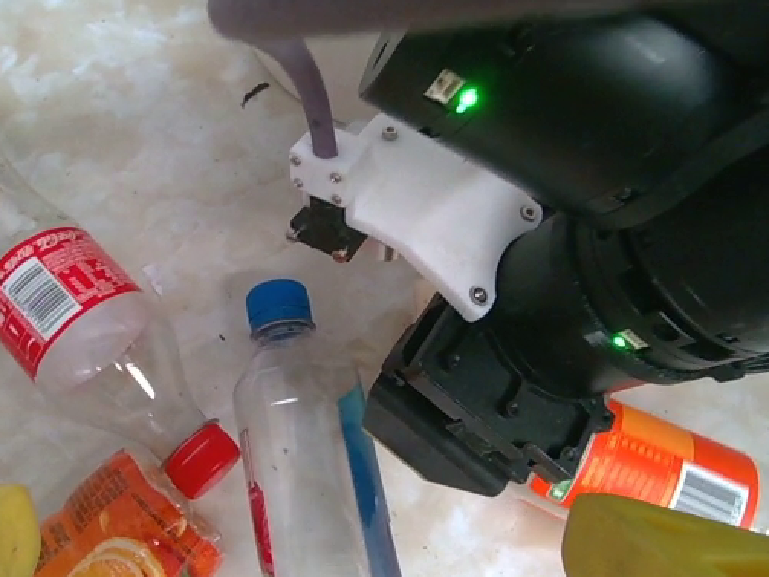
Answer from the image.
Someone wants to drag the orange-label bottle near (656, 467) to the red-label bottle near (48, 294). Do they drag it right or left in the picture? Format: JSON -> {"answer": "left"}
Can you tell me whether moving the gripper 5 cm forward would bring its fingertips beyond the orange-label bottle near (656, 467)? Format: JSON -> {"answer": false}
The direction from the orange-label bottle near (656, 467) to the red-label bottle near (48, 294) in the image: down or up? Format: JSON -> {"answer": "up"}
